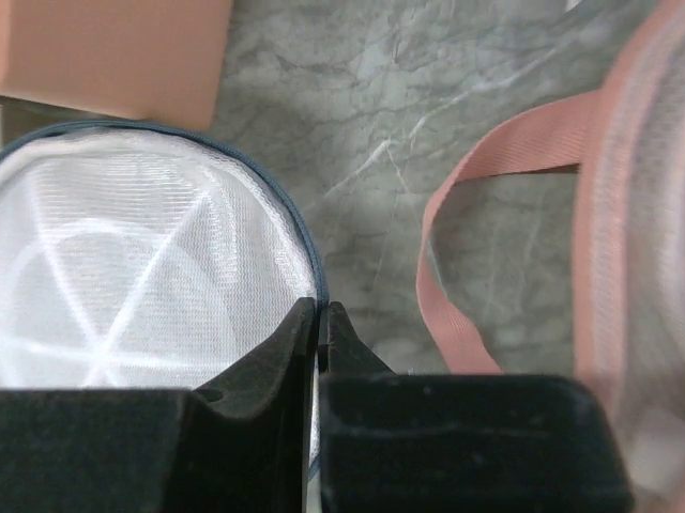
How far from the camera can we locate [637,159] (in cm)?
12.2

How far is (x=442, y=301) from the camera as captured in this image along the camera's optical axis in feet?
0.516

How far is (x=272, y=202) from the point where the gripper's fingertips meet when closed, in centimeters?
3.9

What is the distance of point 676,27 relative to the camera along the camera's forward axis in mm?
120

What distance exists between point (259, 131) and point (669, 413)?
162mm

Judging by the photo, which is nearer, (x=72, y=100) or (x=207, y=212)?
(x=72, y=100)

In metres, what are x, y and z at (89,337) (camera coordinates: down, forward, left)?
(0.030, 0.169, 0.093)

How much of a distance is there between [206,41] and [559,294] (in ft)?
0.499

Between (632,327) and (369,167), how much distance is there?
9.6 centimetres

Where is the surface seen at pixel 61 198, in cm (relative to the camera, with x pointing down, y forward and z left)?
(-2.1, 16.4, 10.0)

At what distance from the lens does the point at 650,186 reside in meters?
0.121

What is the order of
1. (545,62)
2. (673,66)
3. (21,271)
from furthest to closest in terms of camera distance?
(21,271) > (545,62) > (673,66)

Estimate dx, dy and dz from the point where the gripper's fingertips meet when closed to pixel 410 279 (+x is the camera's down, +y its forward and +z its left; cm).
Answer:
(-1.0, 2.2, -3.2)

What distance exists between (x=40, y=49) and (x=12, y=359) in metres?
0.124

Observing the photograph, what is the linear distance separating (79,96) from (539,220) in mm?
143

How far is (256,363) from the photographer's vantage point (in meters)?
0.091

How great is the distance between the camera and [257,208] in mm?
152

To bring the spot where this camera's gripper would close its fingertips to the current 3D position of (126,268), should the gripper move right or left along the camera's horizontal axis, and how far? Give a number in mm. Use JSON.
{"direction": "left", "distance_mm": 70}

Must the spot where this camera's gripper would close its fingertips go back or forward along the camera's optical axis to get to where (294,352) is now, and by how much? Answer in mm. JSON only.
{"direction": "back", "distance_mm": 52}

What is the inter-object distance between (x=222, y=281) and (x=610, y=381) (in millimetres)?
123

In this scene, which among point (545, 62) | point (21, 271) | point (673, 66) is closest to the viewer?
point (673, 66)

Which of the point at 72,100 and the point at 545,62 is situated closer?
the point at 72,100

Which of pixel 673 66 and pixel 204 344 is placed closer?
pixel 673 66

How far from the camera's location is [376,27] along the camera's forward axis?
16.2 cm

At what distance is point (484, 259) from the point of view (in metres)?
0.162

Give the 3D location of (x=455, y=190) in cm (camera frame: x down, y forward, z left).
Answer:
(-2.3, 16.1, -3.9)

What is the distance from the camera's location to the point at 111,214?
6.36 inches
